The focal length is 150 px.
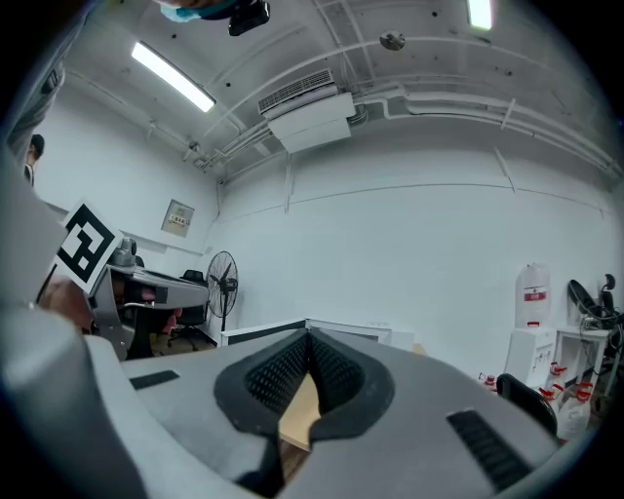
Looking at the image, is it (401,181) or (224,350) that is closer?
(224,350)

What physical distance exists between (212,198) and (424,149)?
3.214 metres

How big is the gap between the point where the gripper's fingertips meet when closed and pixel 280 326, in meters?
0.387

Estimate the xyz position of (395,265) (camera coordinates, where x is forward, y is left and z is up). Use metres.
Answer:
(1.092, -0.665, -0.112)

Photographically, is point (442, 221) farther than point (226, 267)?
No

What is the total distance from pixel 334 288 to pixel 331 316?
0.238 meters

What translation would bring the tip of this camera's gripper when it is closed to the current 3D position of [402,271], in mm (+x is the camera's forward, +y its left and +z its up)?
(953, -717, -104)

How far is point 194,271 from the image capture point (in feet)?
6.393

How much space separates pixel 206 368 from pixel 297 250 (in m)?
1.456

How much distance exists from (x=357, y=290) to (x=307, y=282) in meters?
0.465

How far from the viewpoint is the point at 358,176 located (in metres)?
1.428

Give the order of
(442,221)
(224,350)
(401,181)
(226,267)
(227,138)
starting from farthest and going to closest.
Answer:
(227,138) → (226,267) → (401,181) → (442,221) → (224,350)

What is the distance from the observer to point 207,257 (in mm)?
2152

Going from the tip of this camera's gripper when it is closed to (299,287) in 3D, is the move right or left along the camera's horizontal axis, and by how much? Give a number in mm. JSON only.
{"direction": "left", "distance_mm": 115}

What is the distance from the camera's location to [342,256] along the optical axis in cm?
129.6

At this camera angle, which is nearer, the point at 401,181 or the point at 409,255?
the point at 409,255

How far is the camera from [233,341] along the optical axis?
0.292 m

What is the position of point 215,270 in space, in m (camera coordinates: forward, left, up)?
(1.526, 1.118, -0.218)

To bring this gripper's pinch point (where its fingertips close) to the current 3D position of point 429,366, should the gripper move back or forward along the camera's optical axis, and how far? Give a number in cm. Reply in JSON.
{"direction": "back", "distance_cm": 5.6}

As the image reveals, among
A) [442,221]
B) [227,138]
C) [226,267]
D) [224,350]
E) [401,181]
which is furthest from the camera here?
[227,138]

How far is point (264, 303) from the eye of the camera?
1516 millimetres

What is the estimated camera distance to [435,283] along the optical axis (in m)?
0.925

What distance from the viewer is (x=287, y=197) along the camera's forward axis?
1.727 m

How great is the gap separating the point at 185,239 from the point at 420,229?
3034 millimetres

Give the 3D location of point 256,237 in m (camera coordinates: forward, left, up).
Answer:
(1.806, 0.708, 0.183)

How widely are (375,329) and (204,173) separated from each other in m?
3.147

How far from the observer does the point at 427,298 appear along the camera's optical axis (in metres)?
0.925
